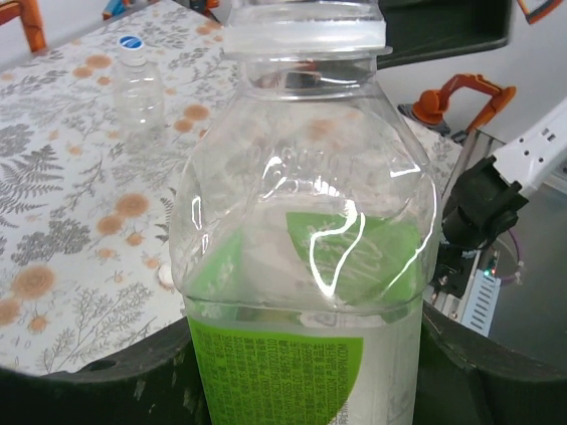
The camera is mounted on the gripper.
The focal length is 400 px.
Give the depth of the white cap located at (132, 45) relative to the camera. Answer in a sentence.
The white cap located at (132, 45) lies at roughly 46.7 centimetres from the camera.
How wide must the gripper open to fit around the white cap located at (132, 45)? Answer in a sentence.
From the image, the width of the white cap located at (132, 45) is estimated at 3.0 centimetres.
